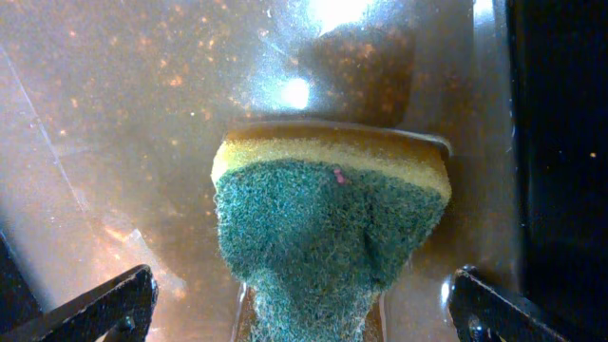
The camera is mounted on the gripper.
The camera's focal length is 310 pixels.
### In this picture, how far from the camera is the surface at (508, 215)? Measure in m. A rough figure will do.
0.09

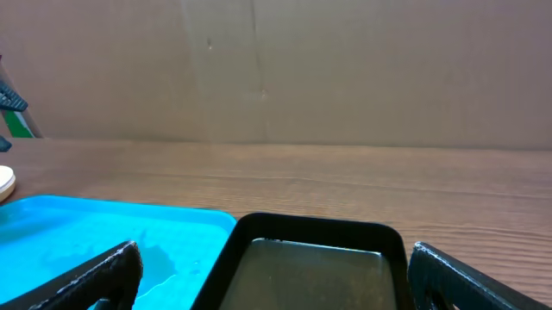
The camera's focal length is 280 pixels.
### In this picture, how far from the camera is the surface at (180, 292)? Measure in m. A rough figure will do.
0.30

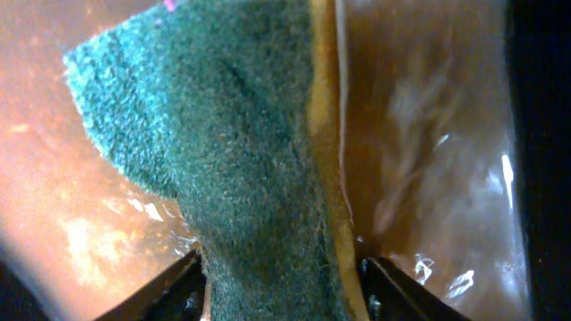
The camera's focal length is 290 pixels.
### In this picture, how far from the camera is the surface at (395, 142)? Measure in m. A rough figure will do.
0.08

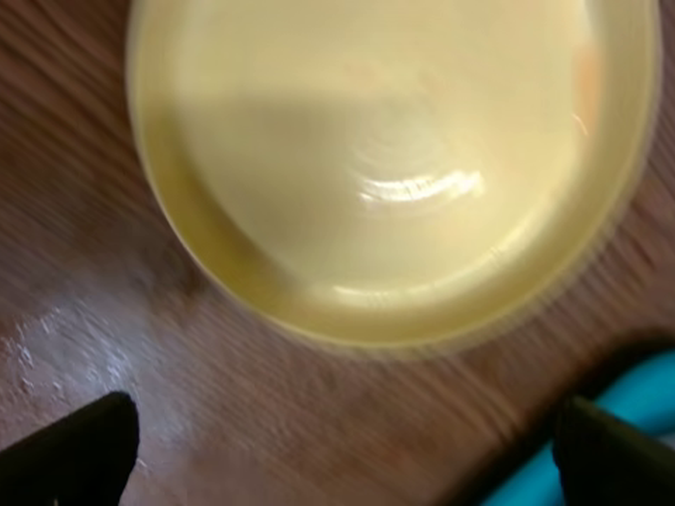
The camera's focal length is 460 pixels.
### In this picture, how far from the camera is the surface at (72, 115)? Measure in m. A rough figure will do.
0.16

